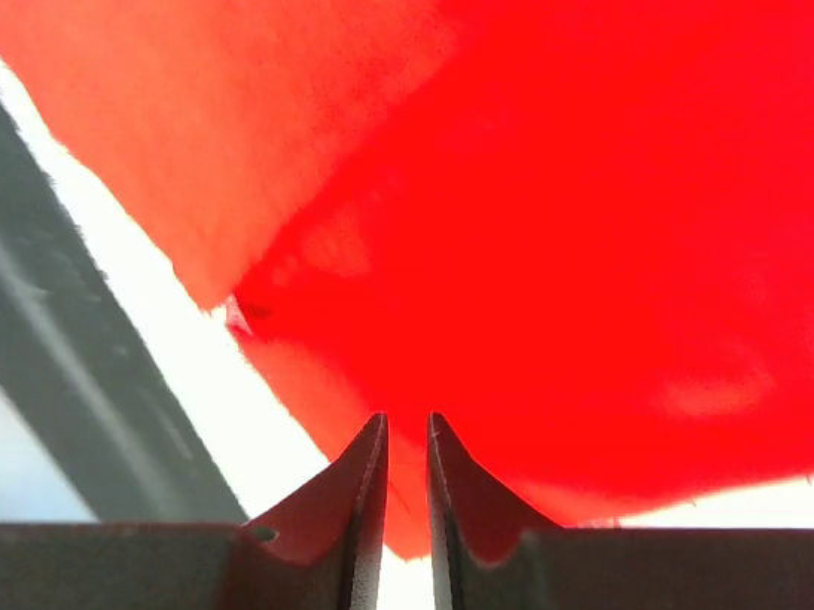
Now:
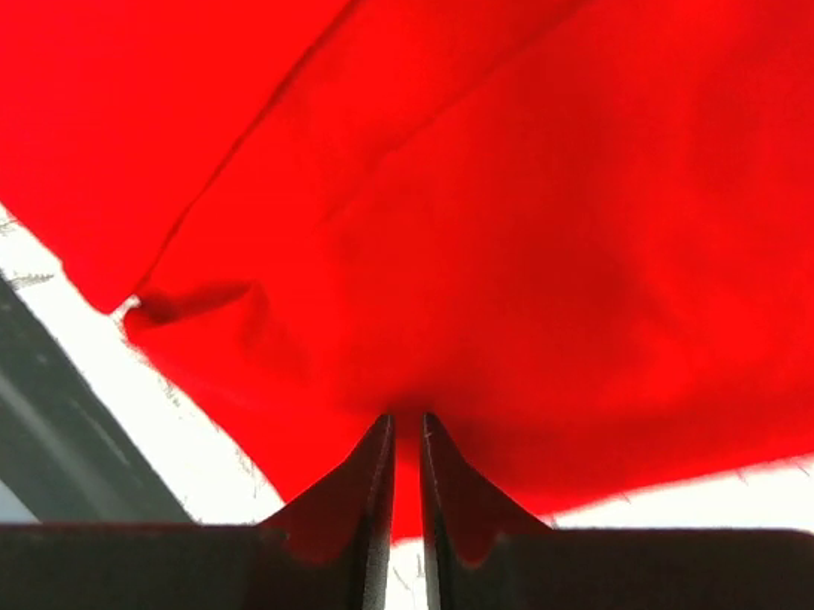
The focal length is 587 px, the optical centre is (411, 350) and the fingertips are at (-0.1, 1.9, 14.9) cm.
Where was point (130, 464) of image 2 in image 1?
[191, 456]
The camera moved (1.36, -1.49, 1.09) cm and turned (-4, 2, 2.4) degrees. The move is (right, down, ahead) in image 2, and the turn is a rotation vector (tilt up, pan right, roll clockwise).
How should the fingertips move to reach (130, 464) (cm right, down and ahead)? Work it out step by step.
Match in image 1: (191, 456)
Lens distortion: small
With the camera's turn undone = (191, 456) rotated by (4, -2, -2.4) degrees = (174, 425)
Disparity in x = 174 - 130 = 44 px
Pixels from centre = 174 - 411 = -237 px
Depth = (focal length * move right - pixels from centre * move ahead) / disparity = (587 * 1.36 - (-237) * 1.09) / 44 = (798.32 - (-258.33)) / 44 = 1056.65 / 44 = 24.0 cm
Right of the camera ≈ -11.7 cm
Down from the camera ≈ 4.8 cm
From the fingertips = (right, down, depth) - fingertips = (-11.7, 4.8, 24.0) - (-0.1, 1.9, 14.9) = (-11.6, 2.9, 9.1) cm
If I closed now, would that point be between the fingertips? no
